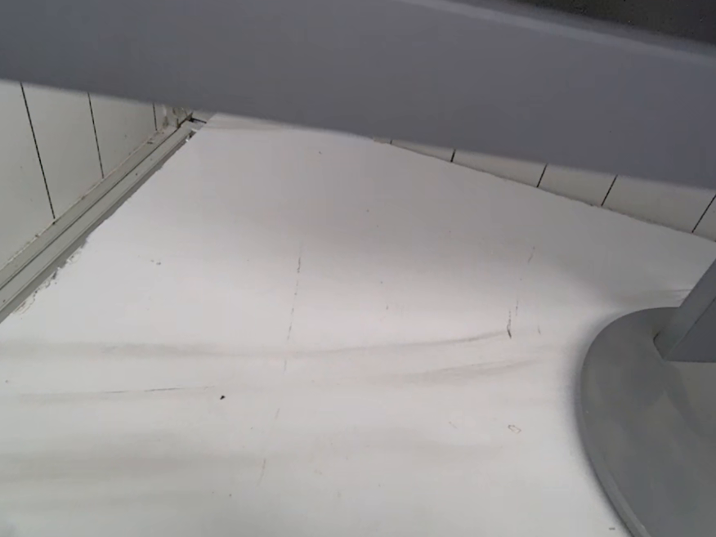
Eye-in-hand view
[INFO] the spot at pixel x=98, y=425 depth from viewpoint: 24.0cm
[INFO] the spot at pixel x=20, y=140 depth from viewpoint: 34.4cm
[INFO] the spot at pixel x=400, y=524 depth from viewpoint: 23.5cm
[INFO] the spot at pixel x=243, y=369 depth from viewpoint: 27.6cm
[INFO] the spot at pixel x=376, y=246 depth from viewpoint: 36.6cm
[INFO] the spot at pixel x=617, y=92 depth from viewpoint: 6.1cm
